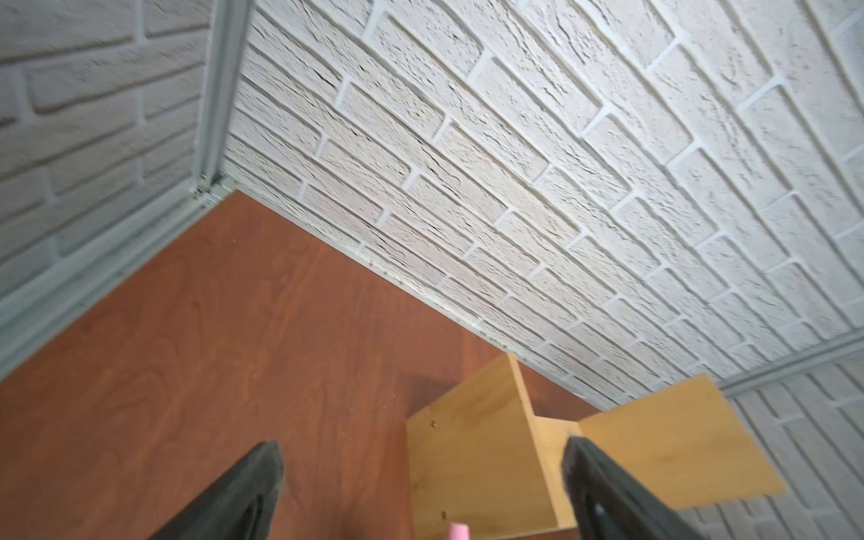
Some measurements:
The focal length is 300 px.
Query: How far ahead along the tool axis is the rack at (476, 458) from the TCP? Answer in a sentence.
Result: The approach depth from the fingertips to the rack at (476, 458) is about 0.149 m.
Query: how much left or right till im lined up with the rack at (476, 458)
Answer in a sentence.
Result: To line the gripper up with the rack at (476, 458), it needs to move 0.055 m right.
